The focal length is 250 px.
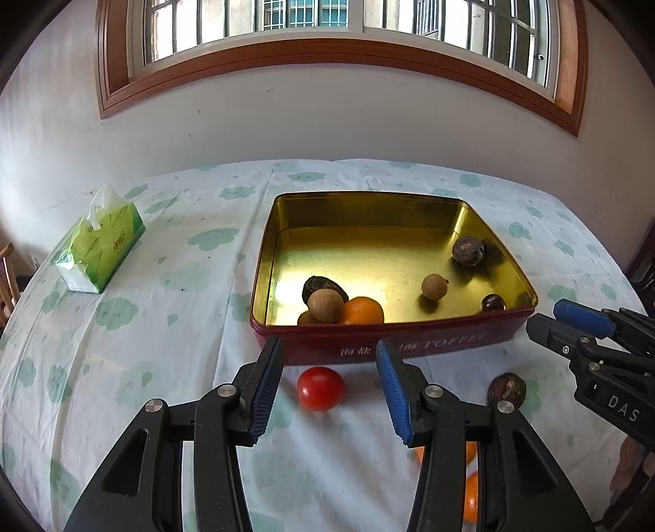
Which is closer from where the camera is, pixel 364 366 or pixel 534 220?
pixel 364 366

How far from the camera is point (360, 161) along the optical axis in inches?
18.49

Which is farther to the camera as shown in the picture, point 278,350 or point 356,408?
point 356,408

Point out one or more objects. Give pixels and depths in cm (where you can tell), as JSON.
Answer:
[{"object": "red tomato", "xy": [320, 388], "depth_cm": 14.6}, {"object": "wrinkled dark fruit", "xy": [468, 251], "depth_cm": 24.5}, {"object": "small tan fruit", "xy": [434, 286], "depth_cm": 21.5}, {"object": "green tissue pack", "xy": [100, 245]}, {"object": "gold tin", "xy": [369, 197], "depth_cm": 28.0}]

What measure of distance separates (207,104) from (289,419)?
68.5 centimetres

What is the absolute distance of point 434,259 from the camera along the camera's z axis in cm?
27.2

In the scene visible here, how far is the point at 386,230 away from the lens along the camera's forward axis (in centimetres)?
30.5

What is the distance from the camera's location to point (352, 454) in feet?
0.44

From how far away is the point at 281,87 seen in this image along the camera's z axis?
0.46 metres

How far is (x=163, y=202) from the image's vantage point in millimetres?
373

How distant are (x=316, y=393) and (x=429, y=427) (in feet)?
0.31

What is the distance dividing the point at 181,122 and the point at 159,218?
0.38m

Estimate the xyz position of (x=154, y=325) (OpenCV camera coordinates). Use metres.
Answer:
(-0.169, 0.046, 0.197)

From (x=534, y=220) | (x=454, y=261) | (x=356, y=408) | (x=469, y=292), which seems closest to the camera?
(x=356, y=408)

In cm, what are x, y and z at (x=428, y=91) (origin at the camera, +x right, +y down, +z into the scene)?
(24.3, -45.4, 45.8)

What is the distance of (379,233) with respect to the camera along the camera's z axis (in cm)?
30.0

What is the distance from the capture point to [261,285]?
0.19 meters

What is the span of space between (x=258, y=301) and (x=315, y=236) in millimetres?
140
